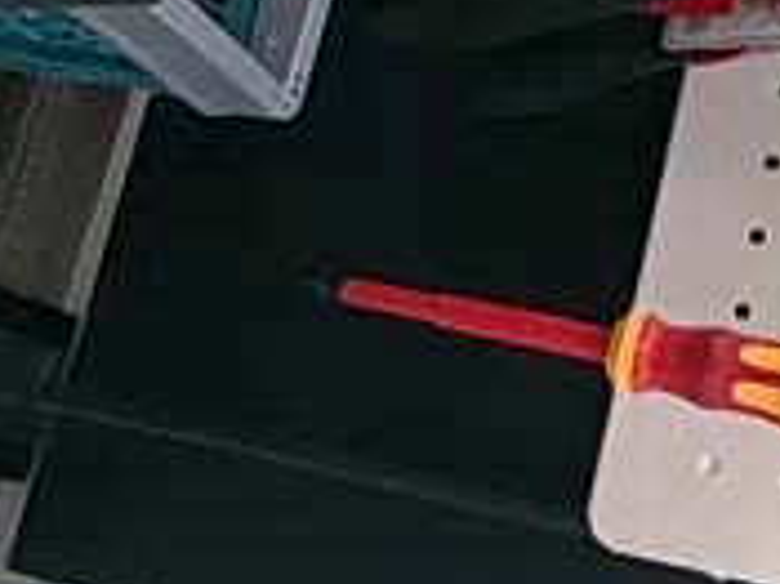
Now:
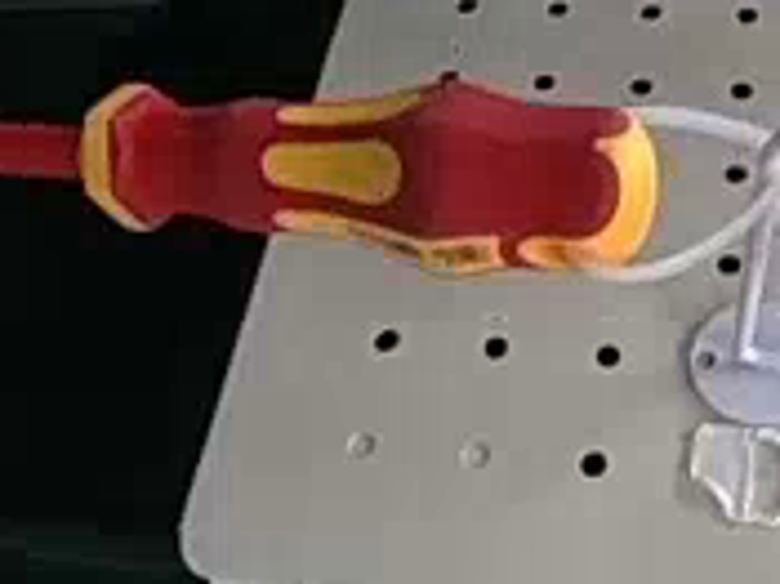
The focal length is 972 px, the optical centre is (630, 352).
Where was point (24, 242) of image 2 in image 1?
[435, 254]
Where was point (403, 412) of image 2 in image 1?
[742, 445]
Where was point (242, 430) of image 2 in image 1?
[626, 444]
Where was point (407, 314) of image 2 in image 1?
hidden
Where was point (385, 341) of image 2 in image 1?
hidden
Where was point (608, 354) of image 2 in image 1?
out of view
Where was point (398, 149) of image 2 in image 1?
out of view
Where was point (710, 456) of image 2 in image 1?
out of view
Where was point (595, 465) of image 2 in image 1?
out of view
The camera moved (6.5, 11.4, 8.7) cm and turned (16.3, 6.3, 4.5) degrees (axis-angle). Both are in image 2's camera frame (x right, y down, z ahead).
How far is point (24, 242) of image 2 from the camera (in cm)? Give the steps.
Same point in image 1: (435, 254)
Lens distortion: small
Without the rotation = (435, 254) rotated by (-16.3, -6.3, -4.5) degrees = (320, 555)
Shift in y = 555 - 242 = 313 px
Pixels from centre = 555 - 352 = 203 px
Depth = (focal length · move down - pixels from centre · move ahead) / shift = (972 · 11.4 - 203 · 8.7) / 313 = (11080.8 - 1766.1) / 313 = 9314.7 / 313 = 29.8 cm
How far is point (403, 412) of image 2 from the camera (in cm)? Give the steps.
Same point in image 1: (742, 445)
Lens distortion: small
Without the rotation = (742, 445) rotated by (-16.3, -6.3, -4.5) degrees = (657, 733)
Shift in y = 733 - 412 = 321 px
Pixels from centre = 733 - 352 = 381 px
Depth = (focal length · move down - pixels from centre · move ahead) / shift = (972 · 11.4 - 381 · 8.7) / 321 = (11080.8 - 3314.7) / 321 = 7766.1 / 321 = 24.2 cm
